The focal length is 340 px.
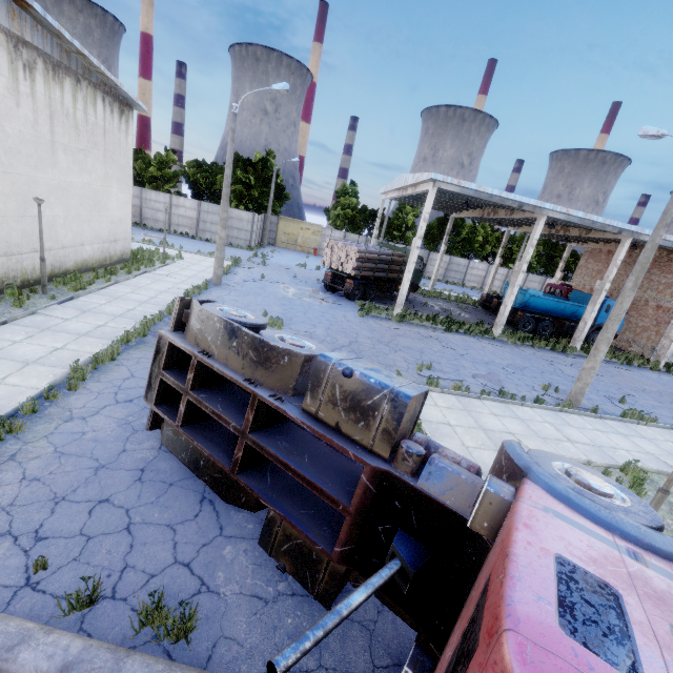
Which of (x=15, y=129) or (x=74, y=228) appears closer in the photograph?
(x=15, y=129)

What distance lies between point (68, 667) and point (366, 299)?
2163cm

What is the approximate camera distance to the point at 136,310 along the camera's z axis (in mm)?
12805

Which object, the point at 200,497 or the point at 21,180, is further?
the point at 21,180

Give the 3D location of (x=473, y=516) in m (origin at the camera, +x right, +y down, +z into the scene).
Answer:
(1.25, 1.64, 3.07)

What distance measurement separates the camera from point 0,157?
1059cm

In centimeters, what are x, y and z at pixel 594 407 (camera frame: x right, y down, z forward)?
(996, 274, 1298)

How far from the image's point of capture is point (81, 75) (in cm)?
1340

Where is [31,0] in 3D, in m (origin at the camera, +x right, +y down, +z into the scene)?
(-9.09, -9.99, 10.01)

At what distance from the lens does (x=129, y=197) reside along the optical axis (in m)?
18.6

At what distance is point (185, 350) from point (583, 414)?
13.9m

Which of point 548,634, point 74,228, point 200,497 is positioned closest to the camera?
point 548,634

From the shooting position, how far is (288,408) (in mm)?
4676

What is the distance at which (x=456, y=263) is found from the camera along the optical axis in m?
47.4

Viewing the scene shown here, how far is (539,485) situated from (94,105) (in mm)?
20149

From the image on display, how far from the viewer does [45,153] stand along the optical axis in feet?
40.4

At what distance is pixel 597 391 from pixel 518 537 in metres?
17.6

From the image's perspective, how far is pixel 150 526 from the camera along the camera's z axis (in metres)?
4.98

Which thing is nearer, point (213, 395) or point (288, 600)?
point (288, 600)

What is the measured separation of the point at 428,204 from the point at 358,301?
731 cm

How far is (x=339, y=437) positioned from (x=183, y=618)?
2789 mm

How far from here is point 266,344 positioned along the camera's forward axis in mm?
5074

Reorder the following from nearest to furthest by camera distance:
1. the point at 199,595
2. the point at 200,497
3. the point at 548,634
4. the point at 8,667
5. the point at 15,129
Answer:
the point at 548,634 < the point at 8,667 < the point at 199,595 < the point at 200,497 < the point at 15,129
